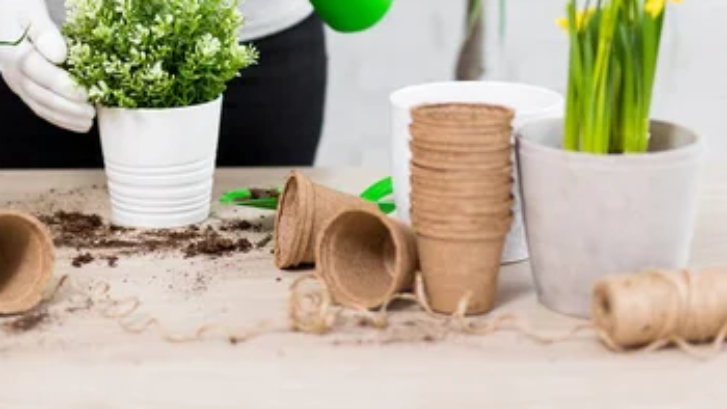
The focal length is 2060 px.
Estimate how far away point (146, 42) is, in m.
1.752
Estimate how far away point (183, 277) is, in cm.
168.5
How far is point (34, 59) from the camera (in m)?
1.889
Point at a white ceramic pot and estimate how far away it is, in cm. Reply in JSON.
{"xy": [605, 210], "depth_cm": 155.6}
